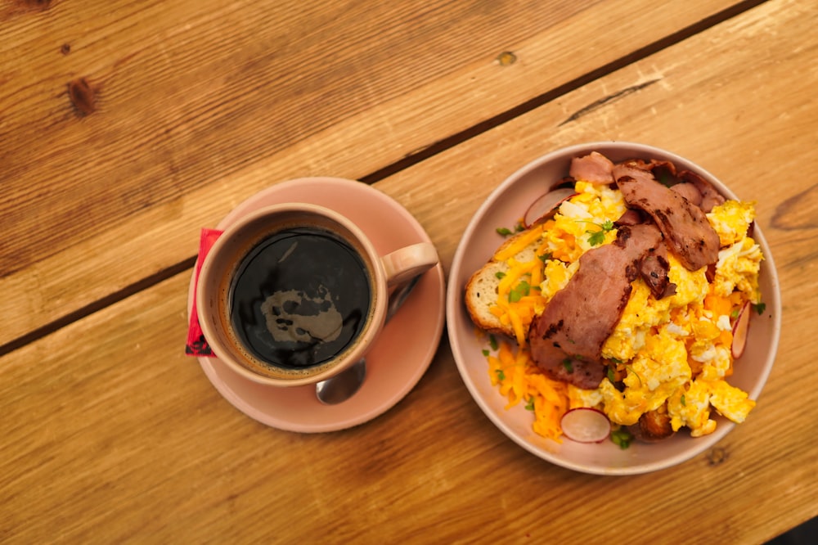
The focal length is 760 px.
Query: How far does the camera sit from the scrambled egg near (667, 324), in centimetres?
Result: 43.1 centimetres
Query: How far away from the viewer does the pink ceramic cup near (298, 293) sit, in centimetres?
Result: 43.3 centimetres
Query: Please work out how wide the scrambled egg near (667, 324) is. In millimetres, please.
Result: 127 millimetres
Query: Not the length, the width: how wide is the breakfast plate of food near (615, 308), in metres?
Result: 0.203 metres
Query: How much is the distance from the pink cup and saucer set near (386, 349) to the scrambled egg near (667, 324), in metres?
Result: 0.167 metres
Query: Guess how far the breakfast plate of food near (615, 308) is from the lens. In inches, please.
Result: 16.5 inches
